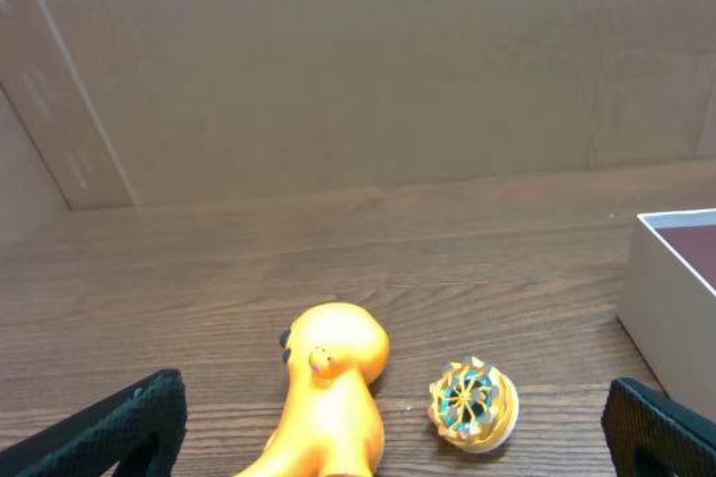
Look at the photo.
How far laterally do the gripper fingers have to travel to be aligned with the orange dinosaur toy at pixel x=326, y=439? Measure in inches.
left by 1.3
In this wrist-cam shot, is the small round gold toy at pixel x=474, y=408 on the left or the right side of the fingers?
right
According to the camera on the gripper, do we move up or down to point at the orange dinosaur toy at pixel x=326, y=439?
down
What distance separates the small round gold toy at pixel x=474, y=408 from the camera? Measure in inches. Leave out the unit.
9.7
